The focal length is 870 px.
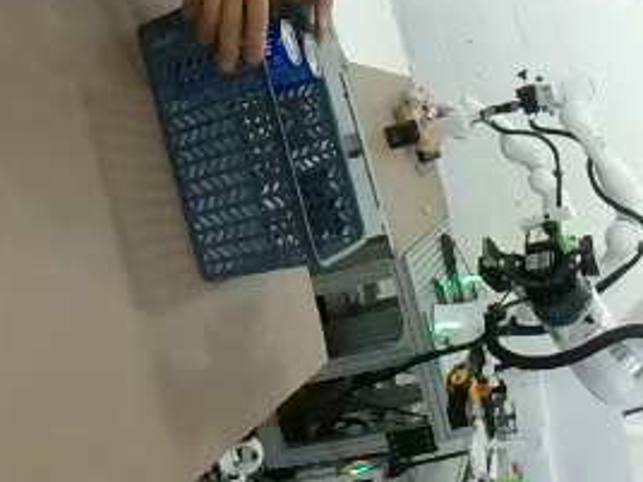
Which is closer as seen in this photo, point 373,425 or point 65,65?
point 65,65

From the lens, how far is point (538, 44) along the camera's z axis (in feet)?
11.960

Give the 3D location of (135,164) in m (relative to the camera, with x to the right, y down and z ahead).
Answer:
(-0.171, -0.072, 0.793)

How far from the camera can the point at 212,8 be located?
728 millimetres

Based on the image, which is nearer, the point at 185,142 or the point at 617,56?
the point at 185,142

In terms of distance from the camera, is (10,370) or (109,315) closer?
(10,370)

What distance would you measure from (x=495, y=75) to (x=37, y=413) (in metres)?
3.406

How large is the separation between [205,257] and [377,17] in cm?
231.1

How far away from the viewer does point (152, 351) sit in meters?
0.742

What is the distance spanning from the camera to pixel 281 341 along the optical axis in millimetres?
1039

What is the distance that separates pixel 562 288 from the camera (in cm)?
105.9

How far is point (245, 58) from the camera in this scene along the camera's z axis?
758mm

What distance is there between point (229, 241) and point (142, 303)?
0.433 ft

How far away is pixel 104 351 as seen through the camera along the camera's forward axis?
0.670 meters

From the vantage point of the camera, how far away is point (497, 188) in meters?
3.822

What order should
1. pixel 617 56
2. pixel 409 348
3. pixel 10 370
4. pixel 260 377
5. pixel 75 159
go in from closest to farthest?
1. pixel 10 370
2. pixel 75 159
3. pixel 260 377
4. pixel 409 348
5. pixel 617 56

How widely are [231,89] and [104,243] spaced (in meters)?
0.200

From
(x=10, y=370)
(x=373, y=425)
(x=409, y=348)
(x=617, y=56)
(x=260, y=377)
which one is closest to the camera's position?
(x=10, y=370)

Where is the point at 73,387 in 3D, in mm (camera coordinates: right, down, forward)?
(-182, 109, 621)

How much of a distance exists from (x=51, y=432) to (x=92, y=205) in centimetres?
20.7

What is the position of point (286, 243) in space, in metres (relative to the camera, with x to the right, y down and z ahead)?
(-0.032, 0.002, 0.818)

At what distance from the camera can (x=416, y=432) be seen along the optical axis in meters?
2.774

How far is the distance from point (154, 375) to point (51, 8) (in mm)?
331
